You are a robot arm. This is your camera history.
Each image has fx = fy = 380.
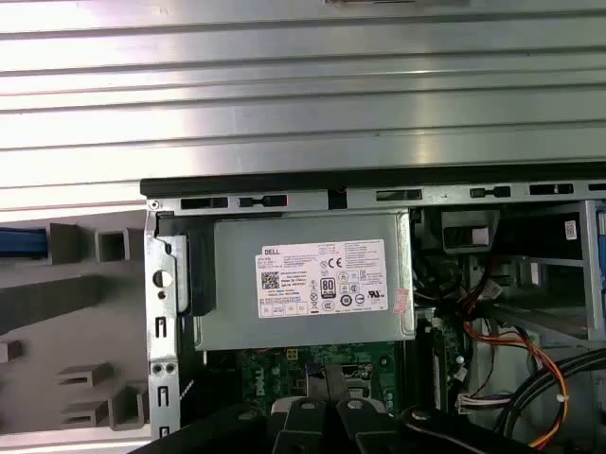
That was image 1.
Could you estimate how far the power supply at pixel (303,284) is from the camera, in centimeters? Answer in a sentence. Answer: The power supply at pixel (303,284) lies at roughly 22 cm from the camera.
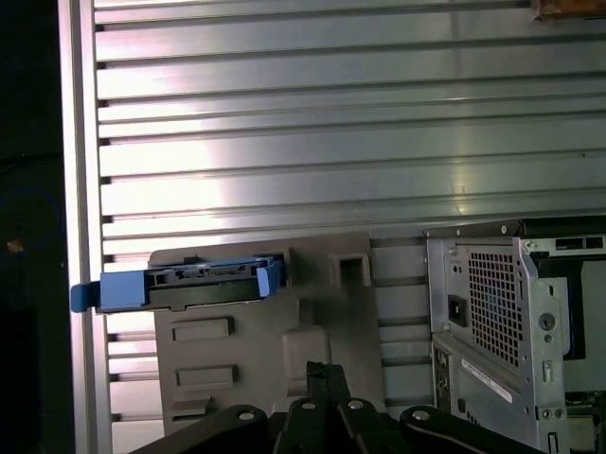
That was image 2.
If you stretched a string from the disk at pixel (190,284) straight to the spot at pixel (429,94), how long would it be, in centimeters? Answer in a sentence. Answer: The distance of the disk at pixel (190,284) from the spot at pixel (429,94) is about 30 cm.
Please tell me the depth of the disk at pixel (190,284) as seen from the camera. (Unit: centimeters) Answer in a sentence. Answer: From where the picture was taken, the disk at pixel (190,284) is about 22 cm away.
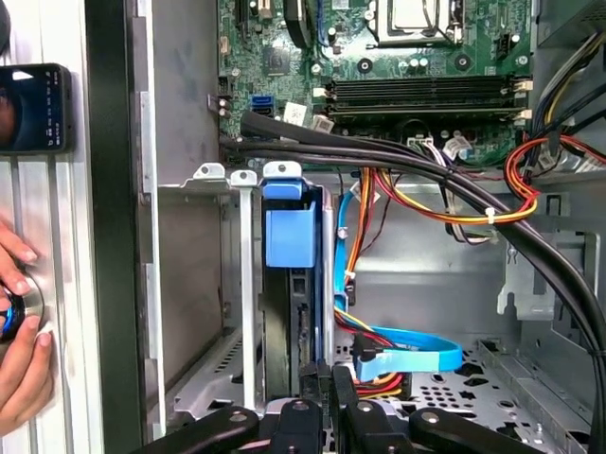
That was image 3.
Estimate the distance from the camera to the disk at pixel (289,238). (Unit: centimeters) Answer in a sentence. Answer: The distance from the camera to the disk at pixel (289,238) is 17 cm.
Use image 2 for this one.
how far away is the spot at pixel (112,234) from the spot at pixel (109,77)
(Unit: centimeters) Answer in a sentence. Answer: distance from the spot at pixel (109,77) to the spot at pixel (112,234) is roughly 16 cm
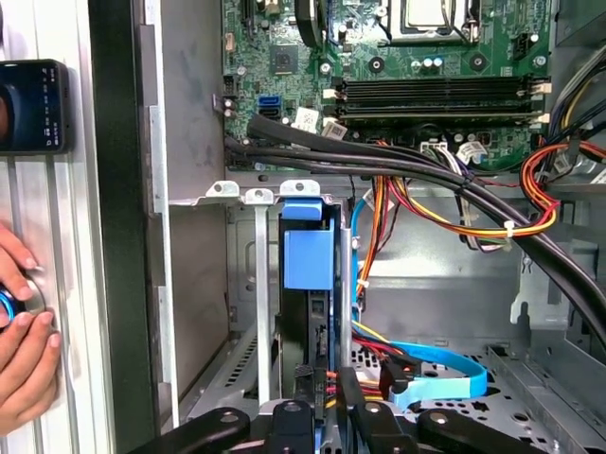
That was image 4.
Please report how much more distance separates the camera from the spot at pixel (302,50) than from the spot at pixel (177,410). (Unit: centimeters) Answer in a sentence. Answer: The spot at pixel (302,50) is more remote from the camera than the spot at pixel (177,410) by 12 cm.
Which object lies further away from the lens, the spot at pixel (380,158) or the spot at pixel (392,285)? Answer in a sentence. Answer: As for the spot at pixel (380,158) and the spot at pixel (392,285), the farther away is the spot at pixel (392,285).
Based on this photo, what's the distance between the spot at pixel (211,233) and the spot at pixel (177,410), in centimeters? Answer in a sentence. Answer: From the spot at pixel (211,233) to the spot at pixel (177,410) it is 14 cm.
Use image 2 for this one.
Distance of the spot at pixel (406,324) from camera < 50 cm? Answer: Yes.
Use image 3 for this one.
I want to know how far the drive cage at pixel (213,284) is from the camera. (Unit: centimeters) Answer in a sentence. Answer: Looking through the camera, the drive cage at pixel (213,284) is about 31 cm away.
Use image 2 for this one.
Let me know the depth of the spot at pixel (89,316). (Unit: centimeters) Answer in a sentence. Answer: The spot at pixel (89,316) has a depth from the camera of 38 cm.
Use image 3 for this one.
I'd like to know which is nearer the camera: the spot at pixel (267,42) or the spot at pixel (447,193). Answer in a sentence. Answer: Between the spot at pixel (267,42) and the spot at pixel (447,193), the one that comes first in depth is the spot at pixel (447,193).
